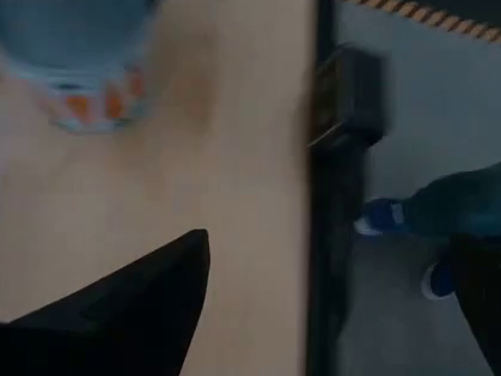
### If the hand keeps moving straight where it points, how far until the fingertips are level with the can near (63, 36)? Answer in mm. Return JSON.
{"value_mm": 69}

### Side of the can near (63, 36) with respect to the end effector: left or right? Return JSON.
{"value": "left"}

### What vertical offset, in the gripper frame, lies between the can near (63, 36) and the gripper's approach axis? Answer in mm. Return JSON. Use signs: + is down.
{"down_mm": -58}

